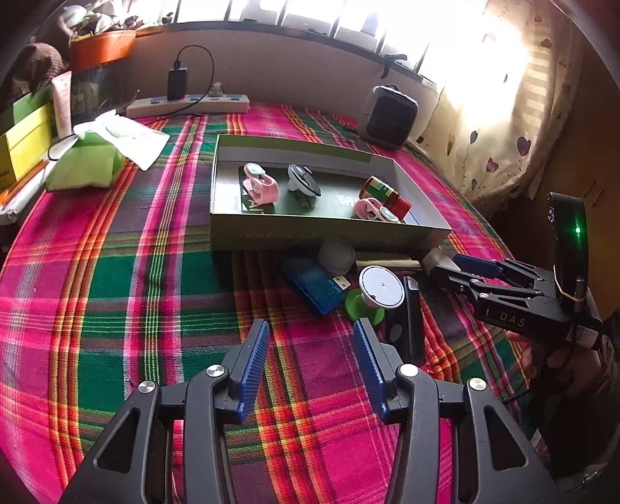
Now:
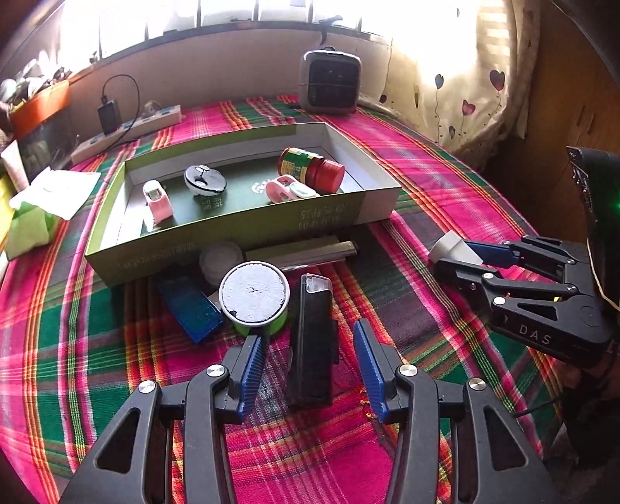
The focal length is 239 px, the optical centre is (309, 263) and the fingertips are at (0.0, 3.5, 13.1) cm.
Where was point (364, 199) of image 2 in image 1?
[429, 233]
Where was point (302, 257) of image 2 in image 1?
[388, 264]
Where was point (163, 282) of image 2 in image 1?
[291, 259]
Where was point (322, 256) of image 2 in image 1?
[401, 267]
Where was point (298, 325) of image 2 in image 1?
[406, 309]
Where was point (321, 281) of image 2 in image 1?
[414, 283]
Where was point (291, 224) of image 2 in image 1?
[382, 238]
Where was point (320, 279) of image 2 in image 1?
[413, 282]
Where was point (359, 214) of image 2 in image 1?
[422, 243]
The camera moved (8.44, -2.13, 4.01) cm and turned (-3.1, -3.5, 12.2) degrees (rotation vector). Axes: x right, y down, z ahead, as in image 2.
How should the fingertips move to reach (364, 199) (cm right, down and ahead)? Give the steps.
Match in image 1: (429, 233)
Lens distortion: too large to triangulate
Depth ≈ 17.1 cm
Right of the camera ≈ 4.1 cm
Down from the camera ≈ -4.8 cm
From the fingertips = (right, down, depth) − fingertips = (4.1, -4.8, 17.1) − (0.0, 3.5, 13.1) = (4.1, -8.3, 4.0) cm
Would the fingertips close on that exact spot? no
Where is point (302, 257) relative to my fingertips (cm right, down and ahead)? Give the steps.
Match in image 1: (388, 264)
Lens distortion: small
With the camera's turn undone = (388, 264) rotated by (3.1, 3.5, -12.2) degrees = (402, 232)
Parallax in x = 402 − 302 = 100 px
Pixels from centre = 402 − 309 = 93 px
Depth = (focal length × move right − pixels from centre × move ahead) / parallax = (239 × 8.44 − 93 × 4.01) / 100 = (2017.16 − 372.93) / 100 = 1644.23 / 100 = 16.4 cm
Right of the camera = (x − centre x) × depth / focal length = (302 − 309) × 16.4 / 239 = -0.5 cm
Down from the camera = (y − centre y) × depth / focal length = (257 − 263) × 16.4 / 239 = -0.4 cm
From the fingertips = (right, down, depth) − fingertips = (-0.5, -0.4, 16.4) − (0.0, 3.5, 13.1) = (-0.5, -3.9, 3.3) cm
Would the fingertips close on that exact spot? no
